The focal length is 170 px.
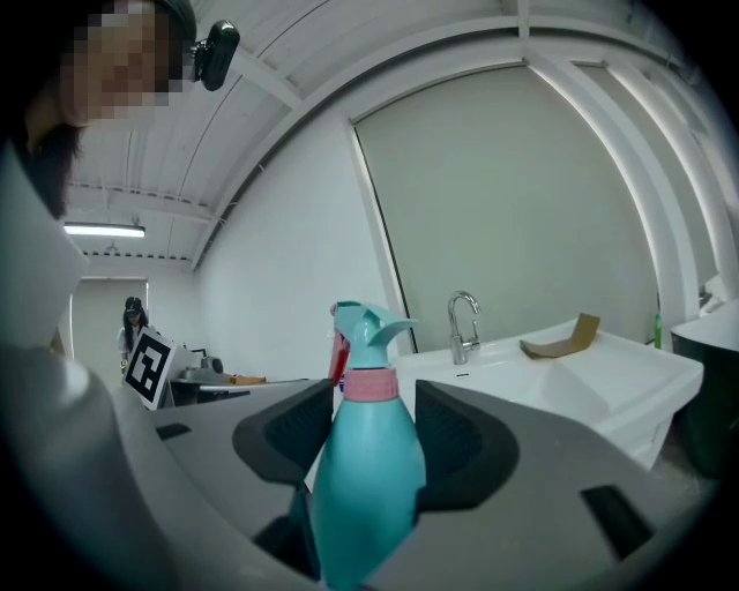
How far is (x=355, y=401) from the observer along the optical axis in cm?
8.5

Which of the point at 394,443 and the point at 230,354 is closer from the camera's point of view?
the point at 394,443

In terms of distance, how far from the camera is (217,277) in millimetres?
1928

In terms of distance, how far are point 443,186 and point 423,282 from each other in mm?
546

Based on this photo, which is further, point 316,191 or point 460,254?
point 316,191

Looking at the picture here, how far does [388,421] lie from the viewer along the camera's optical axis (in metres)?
0.080

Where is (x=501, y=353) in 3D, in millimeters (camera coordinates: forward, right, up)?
(522, 467, -215)

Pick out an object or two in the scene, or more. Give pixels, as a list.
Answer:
- teal spray bottle (368,486)

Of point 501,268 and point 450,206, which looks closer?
point 501,268

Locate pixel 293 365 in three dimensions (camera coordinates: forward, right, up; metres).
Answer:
(1.104, -0.536, -0.496)

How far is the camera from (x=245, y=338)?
147.3 cm

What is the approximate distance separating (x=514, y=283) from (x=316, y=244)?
1.075 metres

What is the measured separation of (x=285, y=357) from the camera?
1.146 metres

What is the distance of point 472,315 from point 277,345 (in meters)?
1.298

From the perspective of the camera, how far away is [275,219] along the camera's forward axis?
1.227 metres

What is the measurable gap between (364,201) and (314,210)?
351 mm

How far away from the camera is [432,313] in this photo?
874mm

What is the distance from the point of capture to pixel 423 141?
33.88 inches
